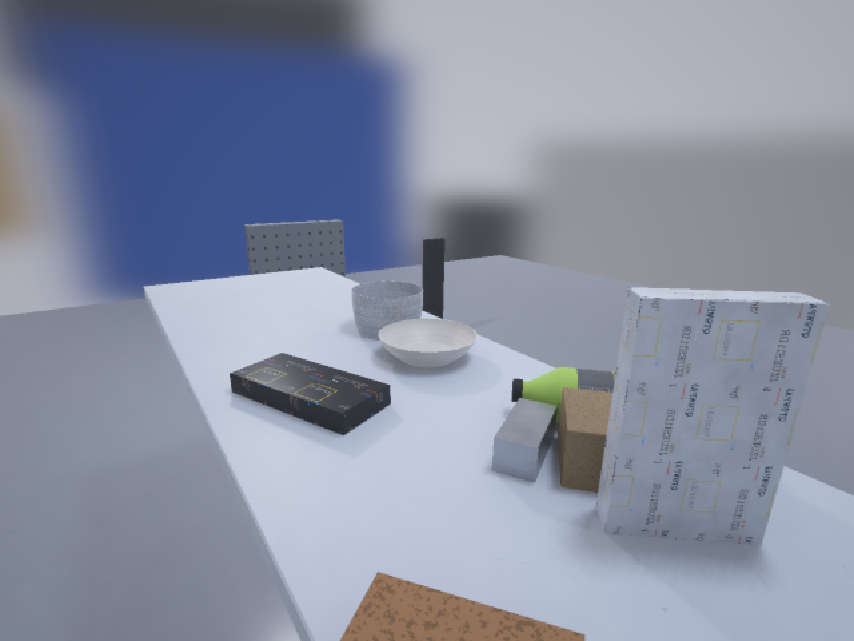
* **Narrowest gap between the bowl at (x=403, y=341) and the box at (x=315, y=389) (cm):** 8.9 centimeters
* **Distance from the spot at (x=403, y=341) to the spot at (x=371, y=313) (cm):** 8.0 centimeters
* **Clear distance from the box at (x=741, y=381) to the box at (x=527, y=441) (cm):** 6.2 centimeters
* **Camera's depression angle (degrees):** 18 deg
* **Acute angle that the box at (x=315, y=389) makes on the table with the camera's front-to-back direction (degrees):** 58 deg
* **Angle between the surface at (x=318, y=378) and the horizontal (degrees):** 0 deg
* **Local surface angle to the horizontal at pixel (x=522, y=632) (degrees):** 0 deg
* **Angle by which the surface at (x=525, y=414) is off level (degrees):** 0 deg
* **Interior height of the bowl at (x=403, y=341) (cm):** 3.6 centimeters
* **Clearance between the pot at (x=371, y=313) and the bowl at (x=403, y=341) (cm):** 0.9 centimeters
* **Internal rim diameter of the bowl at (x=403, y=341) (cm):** 16.2 centimeters
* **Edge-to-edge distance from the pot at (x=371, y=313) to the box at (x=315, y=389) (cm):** 17.9 centimeters
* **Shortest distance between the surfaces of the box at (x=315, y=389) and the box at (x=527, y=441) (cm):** 17.0 centimeters
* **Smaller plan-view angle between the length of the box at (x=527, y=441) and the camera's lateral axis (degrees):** 64 deg
